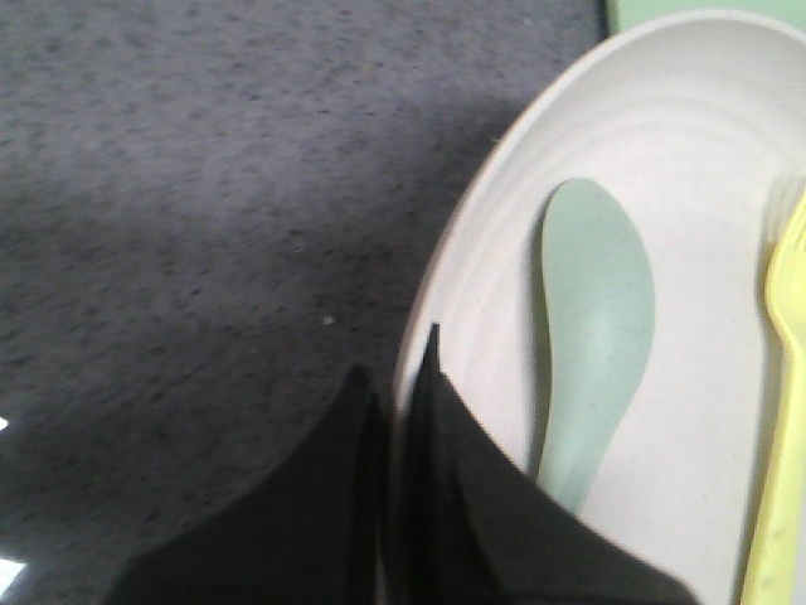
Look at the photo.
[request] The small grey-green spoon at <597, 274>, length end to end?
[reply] 8.5 cm
